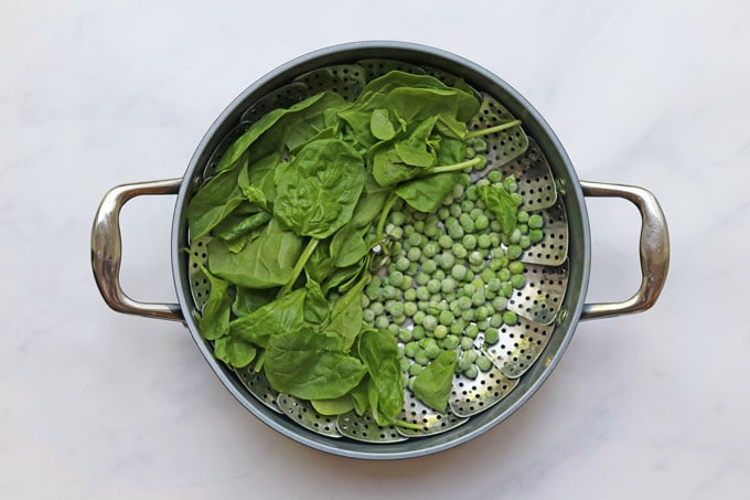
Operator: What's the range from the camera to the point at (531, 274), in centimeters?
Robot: Approximately 81.1 cm.
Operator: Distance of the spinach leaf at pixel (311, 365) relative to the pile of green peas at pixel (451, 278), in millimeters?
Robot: Somewhere around 116 mm.
